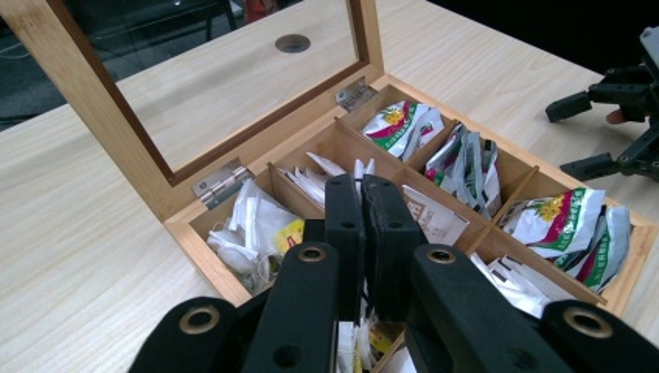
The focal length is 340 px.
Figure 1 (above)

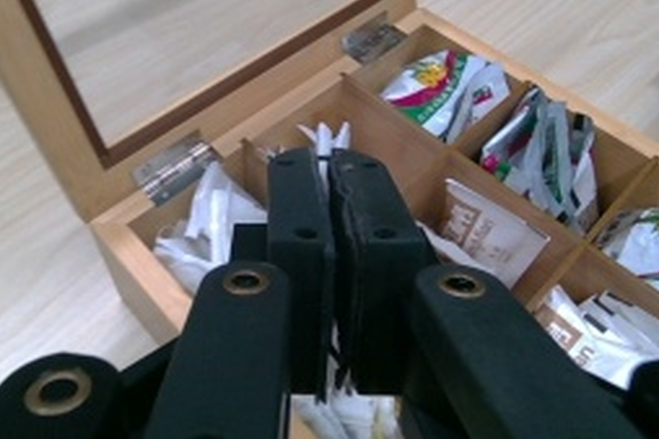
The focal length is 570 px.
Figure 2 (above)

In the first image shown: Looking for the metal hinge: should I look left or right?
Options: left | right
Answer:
left
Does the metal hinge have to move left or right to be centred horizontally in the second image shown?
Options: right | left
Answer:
right
